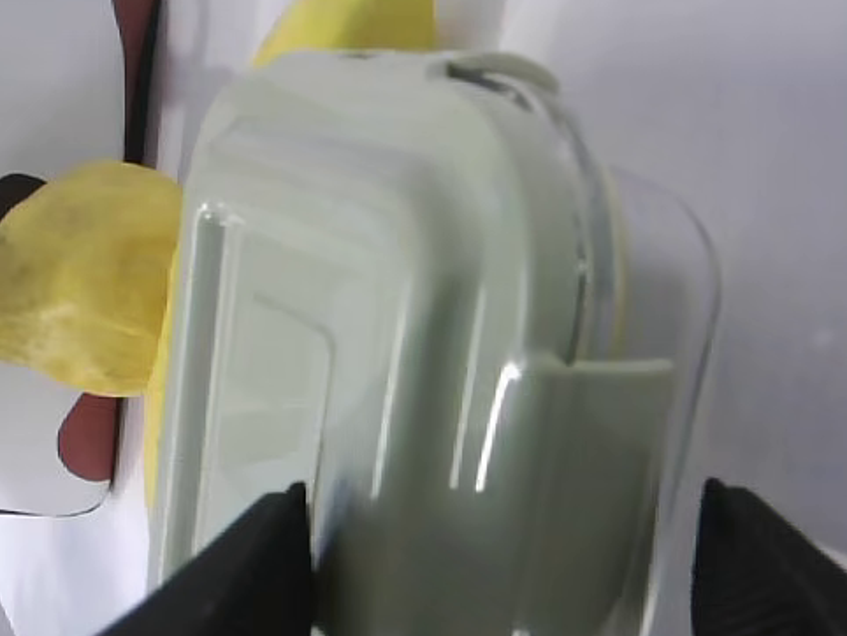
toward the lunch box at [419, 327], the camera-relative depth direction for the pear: closer
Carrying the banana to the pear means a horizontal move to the left in the frame.
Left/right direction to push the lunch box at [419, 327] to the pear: left.
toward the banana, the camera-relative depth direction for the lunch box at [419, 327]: farther
